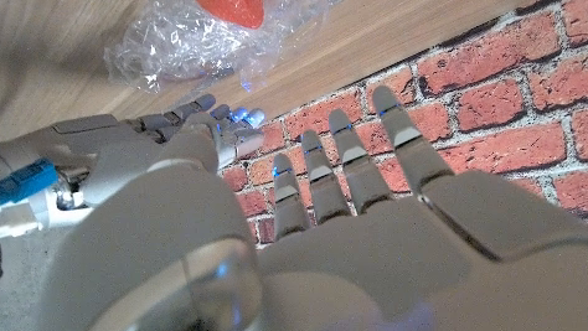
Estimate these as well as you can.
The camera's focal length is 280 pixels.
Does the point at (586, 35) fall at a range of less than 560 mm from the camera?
yep

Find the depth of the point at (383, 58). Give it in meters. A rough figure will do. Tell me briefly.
The point at (383, 58) appears at a camera distance of 0.44 m.

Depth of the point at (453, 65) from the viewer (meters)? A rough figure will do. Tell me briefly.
The estimated depth of the point at (453, 65) from the camera is 0.43 m.

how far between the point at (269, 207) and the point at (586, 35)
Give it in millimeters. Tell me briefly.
distance from the point at (269, 207) to the point at (586, 35) is roughly 606 mm

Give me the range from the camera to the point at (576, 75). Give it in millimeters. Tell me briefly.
The point at (576, 75) lies at roughly 350 mm from the camera.

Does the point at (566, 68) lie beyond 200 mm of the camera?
yep

